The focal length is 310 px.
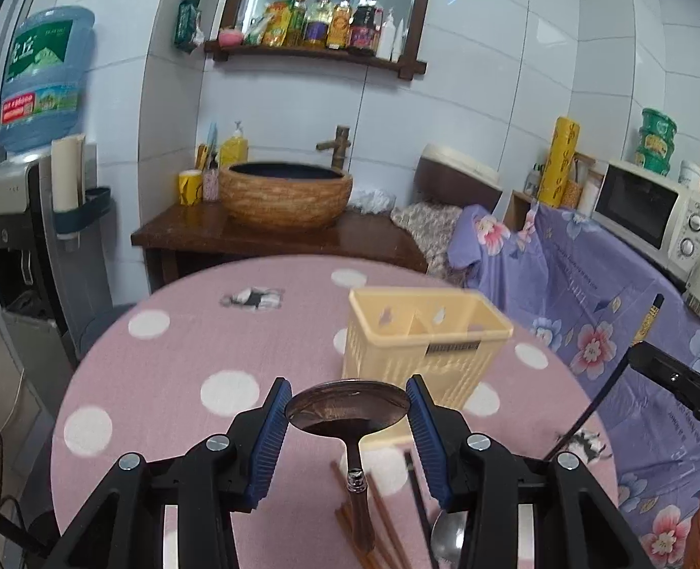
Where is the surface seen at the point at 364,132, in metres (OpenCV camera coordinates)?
(0.053, -0.556, 1.043)

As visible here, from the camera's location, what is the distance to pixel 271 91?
3.071 feet

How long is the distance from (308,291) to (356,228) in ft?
1.32

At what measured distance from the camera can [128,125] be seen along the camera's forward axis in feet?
1.94

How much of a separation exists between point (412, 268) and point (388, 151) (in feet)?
1.79

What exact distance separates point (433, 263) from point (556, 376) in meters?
0.44

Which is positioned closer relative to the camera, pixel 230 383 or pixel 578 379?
pixel 230 383

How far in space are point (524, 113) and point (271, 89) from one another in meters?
1.00

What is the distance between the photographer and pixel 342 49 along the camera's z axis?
2.666 ft

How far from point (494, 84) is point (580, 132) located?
422 millimetres

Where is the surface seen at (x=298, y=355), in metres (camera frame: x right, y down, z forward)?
(-0.070, 0.096, 0.410)

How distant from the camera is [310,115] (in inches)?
39.28

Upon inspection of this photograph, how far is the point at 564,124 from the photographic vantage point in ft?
2.73

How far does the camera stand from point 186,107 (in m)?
0.83

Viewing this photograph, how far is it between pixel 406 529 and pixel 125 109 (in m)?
1.01

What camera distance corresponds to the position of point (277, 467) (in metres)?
0.26

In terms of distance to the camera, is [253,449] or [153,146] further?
[153,146]

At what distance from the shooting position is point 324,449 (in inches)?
11.39

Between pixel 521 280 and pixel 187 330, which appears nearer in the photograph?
pixel 187 330

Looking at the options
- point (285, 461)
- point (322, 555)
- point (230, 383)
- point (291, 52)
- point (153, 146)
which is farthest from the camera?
point (291, 52)

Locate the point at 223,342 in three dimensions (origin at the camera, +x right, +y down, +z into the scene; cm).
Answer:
(-17.5, 7.9, 40.3)

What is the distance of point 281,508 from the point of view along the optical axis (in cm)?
22.2

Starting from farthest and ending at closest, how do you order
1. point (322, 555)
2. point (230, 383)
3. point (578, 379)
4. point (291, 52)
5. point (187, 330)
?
point (291, 52), point (578, 379), point (187, 330), point (230, 383), point (322, 555)
